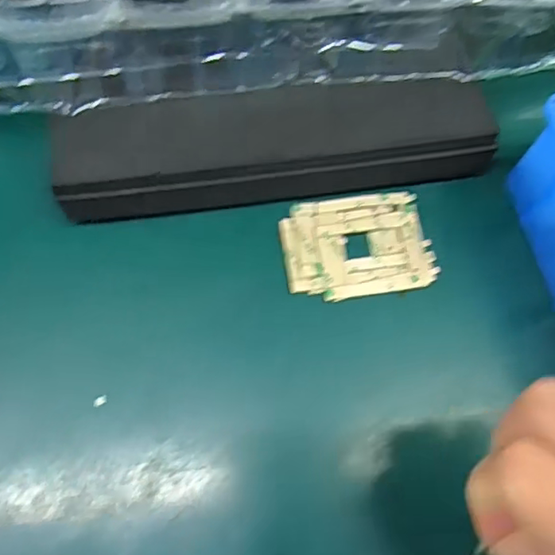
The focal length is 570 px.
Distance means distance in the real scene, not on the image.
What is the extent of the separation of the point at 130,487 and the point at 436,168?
0.21 m

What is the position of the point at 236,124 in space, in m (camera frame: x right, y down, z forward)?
(-0.020, -0.075, 0.278)

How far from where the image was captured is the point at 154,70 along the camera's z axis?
0.28 m

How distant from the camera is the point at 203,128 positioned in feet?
0.91

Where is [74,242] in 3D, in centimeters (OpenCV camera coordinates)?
(-10.0, -1.8, 27.9)

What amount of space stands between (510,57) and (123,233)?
0.22 meters

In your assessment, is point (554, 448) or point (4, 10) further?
point (4, 10)

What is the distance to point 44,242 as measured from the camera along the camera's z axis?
0.916 ft

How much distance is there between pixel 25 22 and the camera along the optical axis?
0.26m

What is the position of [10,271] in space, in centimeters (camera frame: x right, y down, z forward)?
(-13.0, -0.3, 27.6)

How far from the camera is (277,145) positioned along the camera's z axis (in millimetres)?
274

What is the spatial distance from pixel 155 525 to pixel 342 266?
14.6cm

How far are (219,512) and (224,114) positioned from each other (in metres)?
0.19

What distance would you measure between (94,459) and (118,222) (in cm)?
11.4

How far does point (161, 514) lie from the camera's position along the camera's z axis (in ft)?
0.80

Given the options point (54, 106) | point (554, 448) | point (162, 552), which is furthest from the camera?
point (54, 106)

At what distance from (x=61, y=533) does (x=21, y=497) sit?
2.4 cm

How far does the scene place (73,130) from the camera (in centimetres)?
26.8

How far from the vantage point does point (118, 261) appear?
277 millimetres

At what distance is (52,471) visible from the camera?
0.819 ft

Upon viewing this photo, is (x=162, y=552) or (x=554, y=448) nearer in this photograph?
(x=554, y=448)

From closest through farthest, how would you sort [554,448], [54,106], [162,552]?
1. [554,448]
2. [162,552]
3. [54,106]

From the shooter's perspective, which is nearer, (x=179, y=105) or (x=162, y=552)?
(x=162, y=552)
